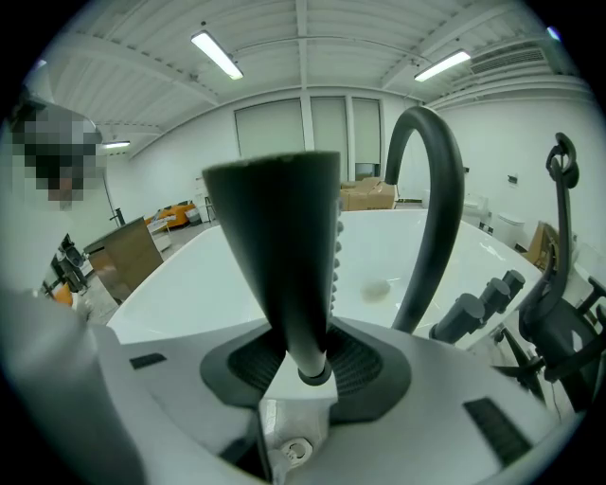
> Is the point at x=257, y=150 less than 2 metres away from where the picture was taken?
no
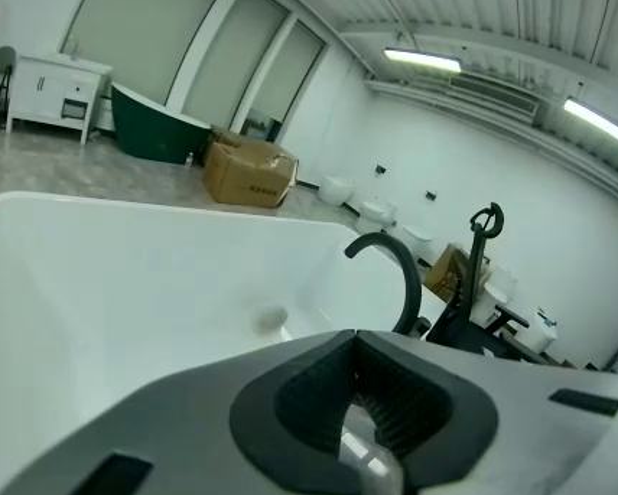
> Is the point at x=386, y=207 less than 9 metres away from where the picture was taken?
yes
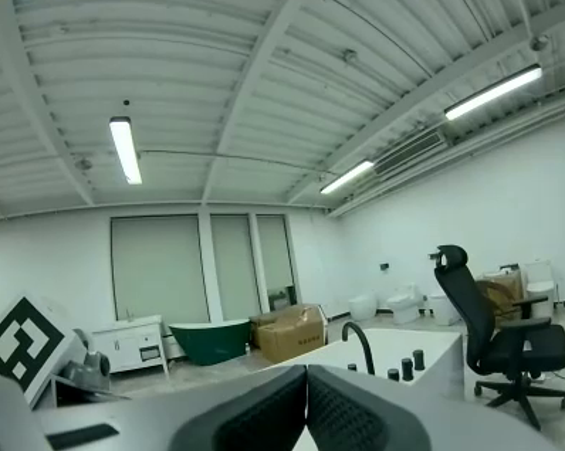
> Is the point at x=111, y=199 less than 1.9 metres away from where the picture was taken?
no
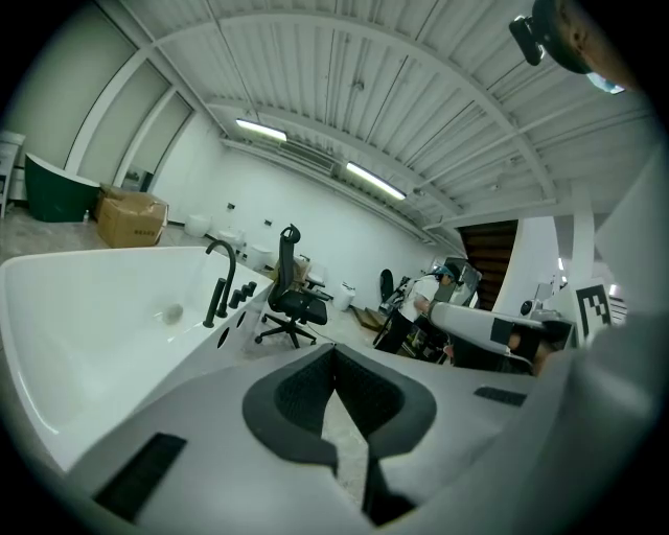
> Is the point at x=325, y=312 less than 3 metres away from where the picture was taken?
yes
